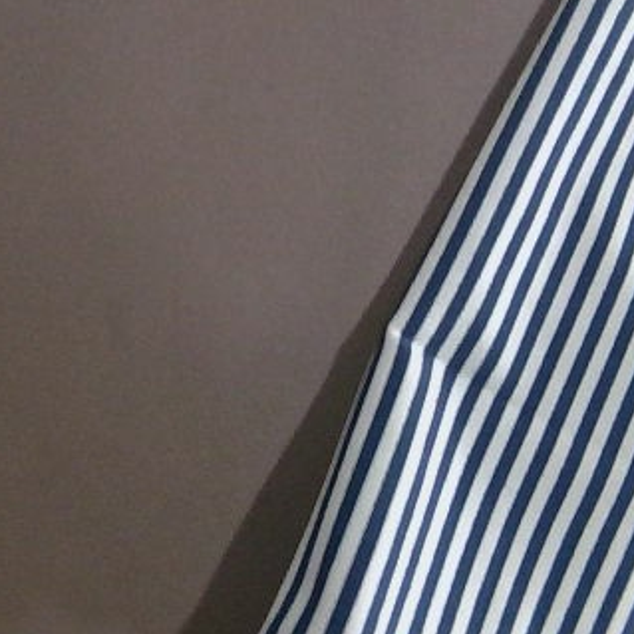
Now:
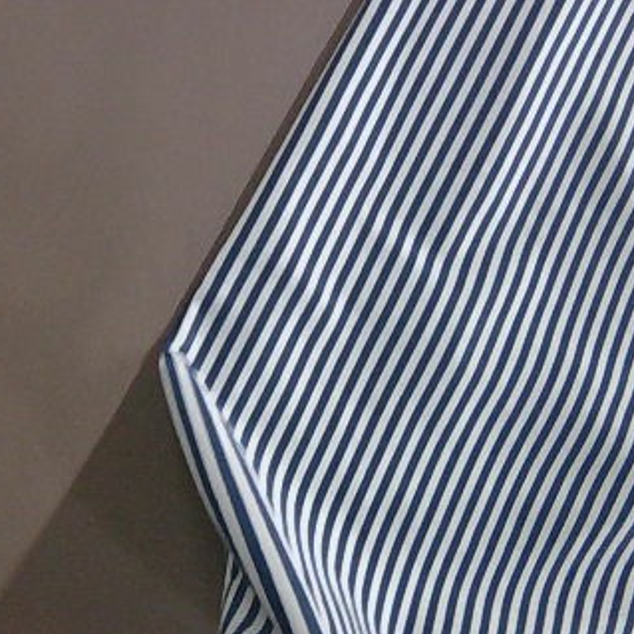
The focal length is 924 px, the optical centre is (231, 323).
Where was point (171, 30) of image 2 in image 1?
out of view
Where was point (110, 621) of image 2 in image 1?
out of view
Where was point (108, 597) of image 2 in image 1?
out of view
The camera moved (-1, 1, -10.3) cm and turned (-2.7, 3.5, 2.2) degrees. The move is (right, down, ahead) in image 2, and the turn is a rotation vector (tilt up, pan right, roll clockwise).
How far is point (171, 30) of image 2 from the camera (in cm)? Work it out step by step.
Match in image 1: out of view, so can't triangulate
Estimated depth ~ 30.2 cm
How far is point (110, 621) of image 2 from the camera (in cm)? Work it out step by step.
Match in image 1: out of view, so can't triangulate
Estimated depth ~ 28.9 cm
